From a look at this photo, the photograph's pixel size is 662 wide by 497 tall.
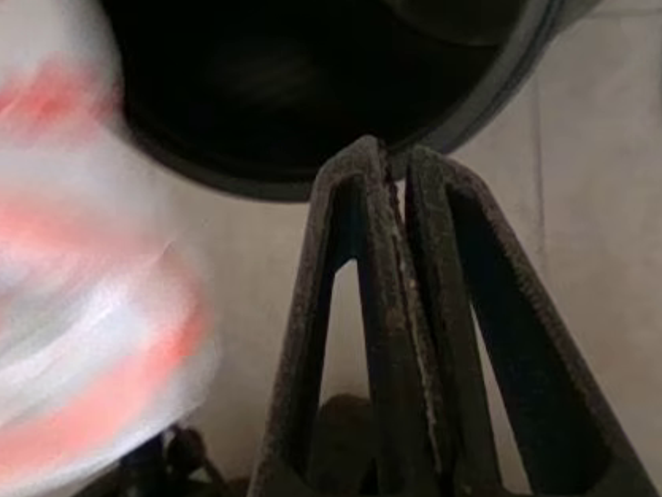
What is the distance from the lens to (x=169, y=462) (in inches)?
24.35

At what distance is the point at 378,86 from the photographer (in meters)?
0.543

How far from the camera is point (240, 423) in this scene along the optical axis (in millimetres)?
818

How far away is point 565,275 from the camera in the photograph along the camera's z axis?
654 millimetres

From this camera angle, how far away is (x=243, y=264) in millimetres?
774

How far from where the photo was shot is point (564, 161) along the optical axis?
0.632 meters

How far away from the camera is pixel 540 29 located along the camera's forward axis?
0.362 meters

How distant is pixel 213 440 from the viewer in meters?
0.833

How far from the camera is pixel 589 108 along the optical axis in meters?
0.614
